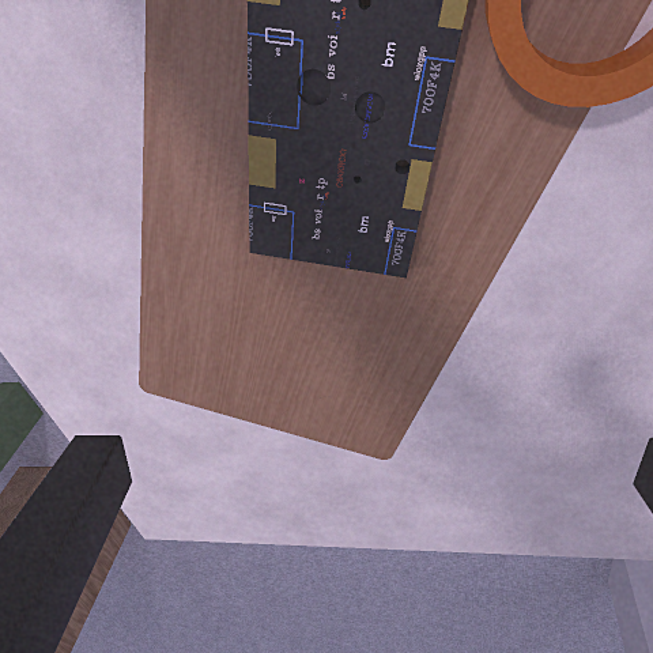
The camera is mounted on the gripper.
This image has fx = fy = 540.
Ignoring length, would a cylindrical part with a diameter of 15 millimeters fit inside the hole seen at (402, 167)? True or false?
False.
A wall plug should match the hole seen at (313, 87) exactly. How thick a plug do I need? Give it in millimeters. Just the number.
19
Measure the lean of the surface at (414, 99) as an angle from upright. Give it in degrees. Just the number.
90
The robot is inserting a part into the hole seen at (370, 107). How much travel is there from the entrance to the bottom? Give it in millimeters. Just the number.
4
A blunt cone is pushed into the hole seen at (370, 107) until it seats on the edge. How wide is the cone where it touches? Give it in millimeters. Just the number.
17
